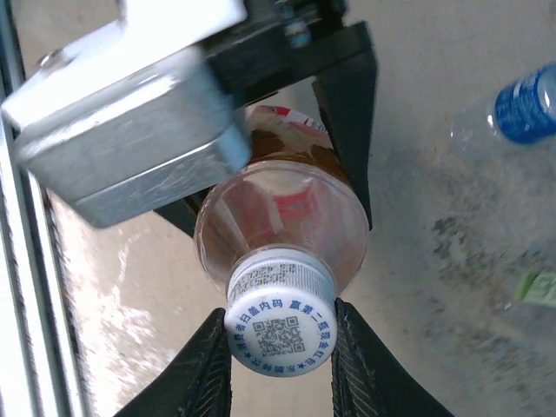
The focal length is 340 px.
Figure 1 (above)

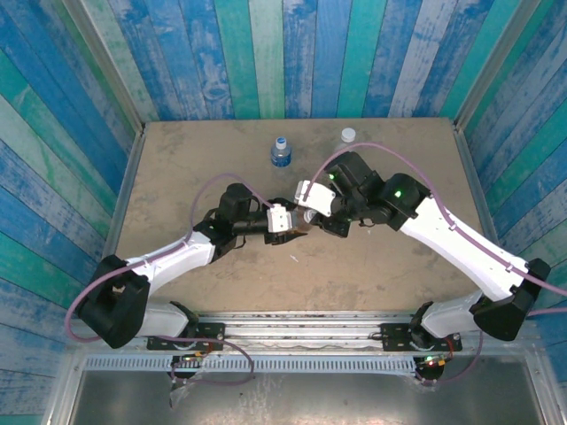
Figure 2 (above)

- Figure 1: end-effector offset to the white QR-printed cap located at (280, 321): left: 0.0 inches, then up: 0.3 inches, then back: 0.3 inches
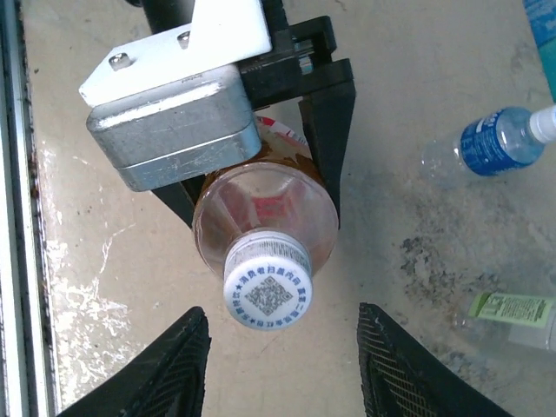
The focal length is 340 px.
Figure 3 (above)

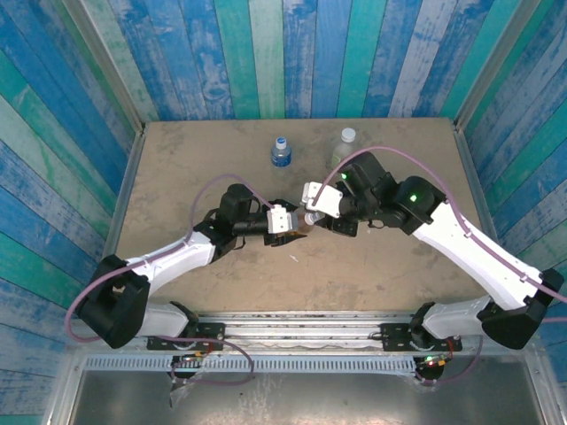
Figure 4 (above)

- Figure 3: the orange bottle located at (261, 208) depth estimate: 5.5 inches
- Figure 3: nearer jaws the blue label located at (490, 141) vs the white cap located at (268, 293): the white cap
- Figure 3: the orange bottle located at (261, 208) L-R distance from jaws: left: 0.4 inches
